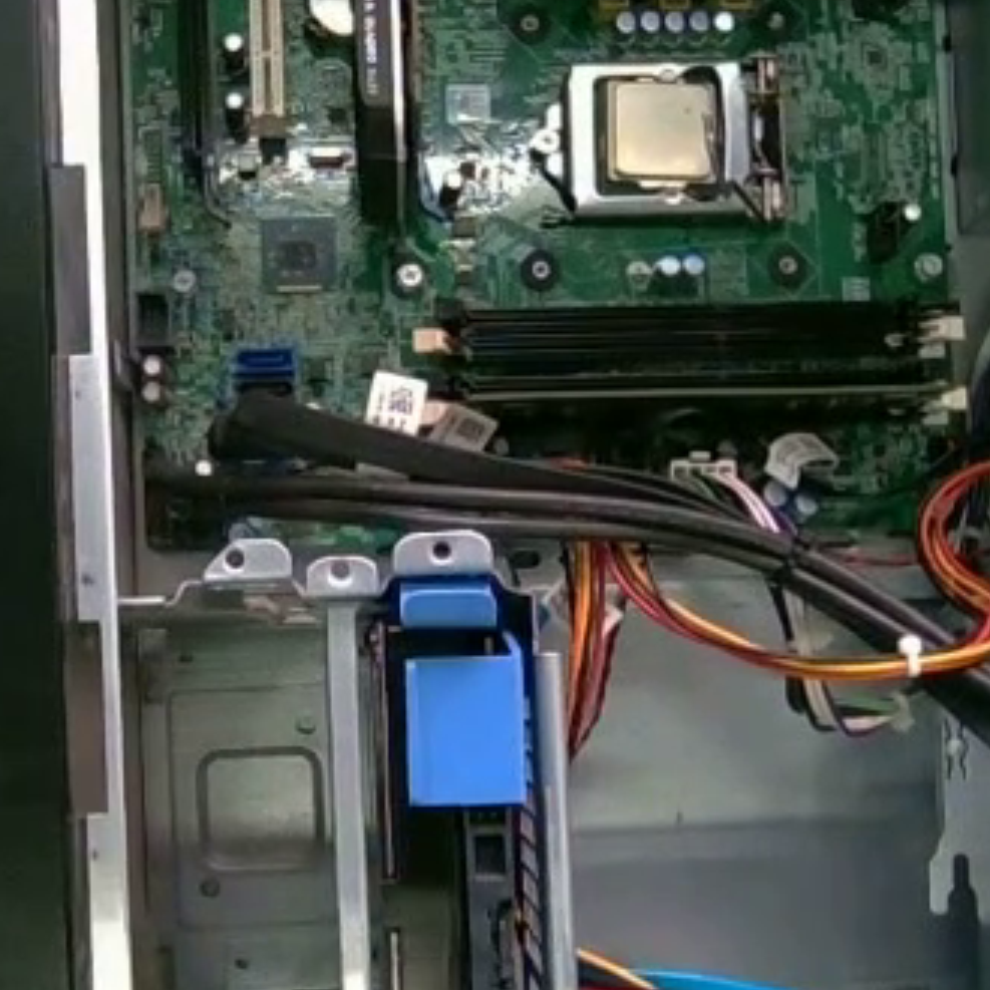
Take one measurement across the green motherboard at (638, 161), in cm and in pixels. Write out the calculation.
Physical size ≈ 24.3 cm
Edges: (133, 183), (938, 149)
Size in pixels = √((938 - 133)² + (183 - 149)²) = 806 px
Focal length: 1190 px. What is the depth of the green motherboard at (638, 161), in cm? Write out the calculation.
Distance from the camera = focal length × physical size / size in pixels = 1190 × 24.3 / 806 = 35.9 cm
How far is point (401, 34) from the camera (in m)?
0.284
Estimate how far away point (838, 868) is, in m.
0.370
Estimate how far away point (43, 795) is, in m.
0.189
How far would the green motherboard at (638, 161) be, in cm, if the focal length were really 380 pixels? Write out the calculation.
Distance from the camera = focal length × physical size / size in pixels = 380 × 24.3 / 806 = 11.5 cm
